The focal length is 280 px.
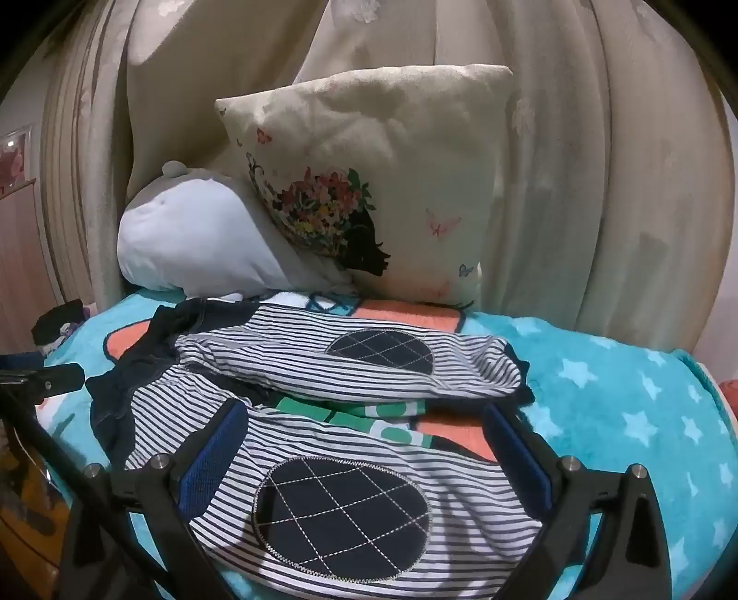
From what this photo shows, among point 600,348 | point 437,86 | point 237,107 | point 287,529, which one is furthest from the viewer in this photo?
point 600,348

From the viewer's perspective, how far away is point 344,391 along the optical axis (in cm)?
22.5

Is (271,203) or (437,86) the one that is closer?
(437,86)

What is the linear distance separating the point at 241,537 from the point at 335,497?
7.0cm

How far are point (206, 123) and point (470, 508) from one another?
2.094ft

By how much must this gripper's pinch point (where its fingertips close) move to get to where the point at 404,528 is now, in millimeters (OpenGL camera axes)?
(24, -94, -10)

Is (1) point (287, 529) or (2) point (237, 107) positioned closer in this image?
(1) point (287, 529)

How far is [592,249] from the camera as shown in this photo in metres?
0.303

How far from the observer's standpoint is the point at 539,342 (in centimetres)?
31.5

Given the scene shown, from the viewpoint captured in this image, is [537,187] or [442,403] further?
[537,187]

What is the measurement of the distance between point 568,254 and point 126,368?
1.934 ft

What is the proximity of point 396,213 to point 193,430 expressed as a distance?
0.294 metres

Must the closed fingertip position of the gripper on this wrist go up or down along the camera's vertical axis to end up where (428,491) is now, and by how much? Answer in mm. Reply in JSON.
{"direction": "down", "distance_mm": 81}

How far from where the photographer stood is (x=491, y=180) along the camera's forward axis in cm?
26.3

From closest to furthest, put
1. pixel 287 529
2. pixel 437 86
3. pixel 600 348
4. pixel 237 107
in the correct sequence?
pixel 287 529 < pixel 437 86 < pixel 237 107 < pixel 600 348

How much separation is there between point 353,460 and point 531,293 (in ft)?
1.148

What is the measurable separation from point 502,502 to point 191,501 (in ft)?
0.576

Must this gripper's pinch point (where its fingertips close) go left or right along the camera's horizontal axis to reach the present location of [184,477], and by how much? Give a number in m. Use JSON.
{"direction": "left", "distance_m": 0.052}

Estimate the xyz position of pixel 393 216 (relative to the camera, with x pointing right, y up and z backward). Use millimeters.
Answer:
(31, 111, -297)

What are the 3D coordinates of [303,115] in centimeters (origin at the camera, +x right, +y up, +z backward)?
(-6.8, 22.5, -25.1)

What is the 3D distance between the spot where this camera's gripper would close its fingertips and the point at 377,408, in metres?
0.100

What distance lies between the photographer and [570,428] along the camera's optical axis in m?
0.201

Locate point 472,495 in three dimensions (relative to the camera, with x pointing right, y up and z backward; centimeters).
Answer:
(7.0, -11.6, -15.0)

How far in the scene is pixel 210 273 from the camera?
359 mm

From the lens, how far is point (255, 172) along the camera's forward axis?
32.6 cm

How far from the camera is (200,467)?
67 millimetres

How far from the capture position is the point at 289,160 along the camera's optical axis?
28.4 centimetres
